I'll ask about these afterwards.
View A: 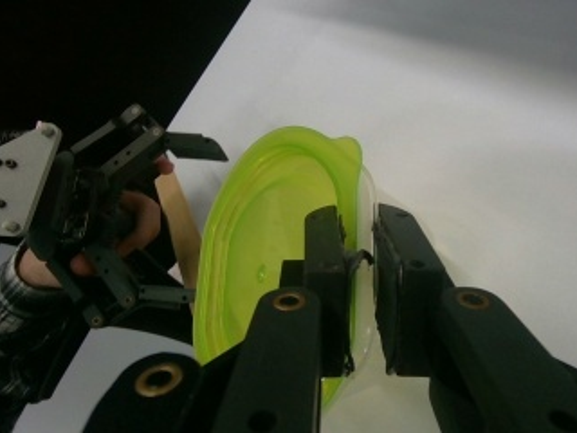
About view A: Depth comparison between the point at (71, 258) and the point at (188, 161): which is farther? point at (188, 161)
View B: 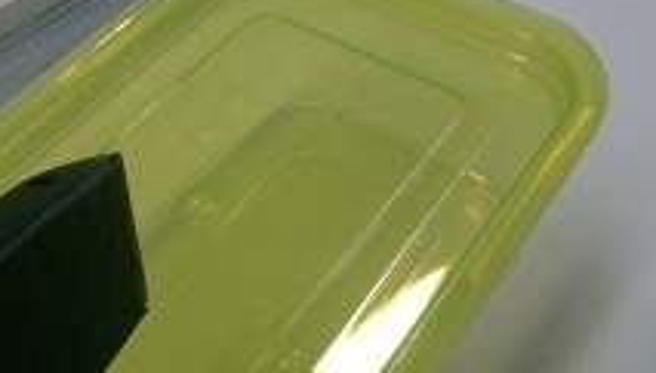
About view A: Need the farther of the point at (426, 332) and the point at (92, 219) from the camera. point at (92, 219)
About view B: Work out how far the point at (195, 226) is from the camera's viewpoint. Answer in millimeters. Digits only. 189
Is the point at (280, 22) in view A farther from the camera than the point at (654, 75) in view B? yes
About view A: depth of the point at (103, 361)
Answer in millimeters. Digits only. 384
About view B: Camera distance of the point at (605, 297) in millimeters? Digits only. 156
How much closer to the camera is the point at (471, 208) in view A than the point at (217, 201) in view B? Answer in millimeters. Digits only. 28
